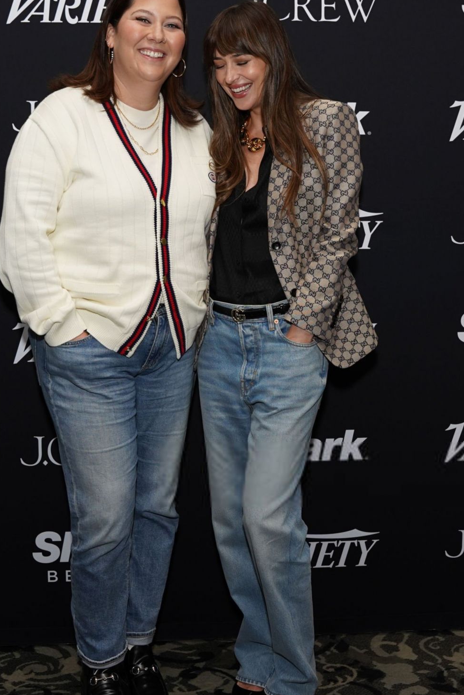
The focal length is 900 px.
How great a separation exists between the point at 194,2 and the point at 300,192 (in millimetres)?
790

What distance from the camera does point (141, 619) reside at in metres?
2.56

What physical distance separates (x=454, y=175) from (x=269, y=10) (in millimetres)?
876

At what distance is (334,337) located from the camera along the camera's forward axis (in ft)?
7.76

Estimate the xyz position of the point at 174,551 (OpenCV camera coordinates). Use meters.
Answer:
(-0.19, 0.67, 2.94)

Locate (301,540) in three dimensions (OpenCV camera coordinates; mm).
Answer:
(183, 510, 2372)

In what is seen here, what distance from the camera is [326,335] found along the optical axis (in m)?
2.26

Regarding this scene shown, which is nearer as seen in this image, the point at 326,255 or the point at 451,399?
the point at 326,255

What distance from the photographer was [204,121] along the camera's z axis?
8.03 ft

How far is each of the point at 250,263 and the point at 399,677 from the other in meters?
1.34

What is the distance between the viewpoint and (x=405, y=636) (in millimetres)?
2969

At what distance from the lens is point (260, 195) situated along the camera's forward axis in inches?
88.8

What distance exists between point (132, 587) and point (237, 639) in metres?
0.34

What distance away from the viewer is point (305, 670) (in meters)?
2.42

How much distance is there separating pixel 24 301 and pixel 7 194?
0.26 metres

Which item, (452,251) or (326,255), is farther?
(452,251)

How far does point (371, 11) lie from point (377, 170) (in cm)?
47

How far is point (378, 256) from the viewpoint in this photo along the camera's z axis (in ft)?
9.23

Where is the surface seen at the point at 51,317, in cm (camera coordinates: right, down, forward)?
(-43, -7, 214)

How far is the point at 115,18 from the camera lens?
86.5 inches

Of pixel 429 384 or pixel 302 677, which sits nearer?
pixel 302 677
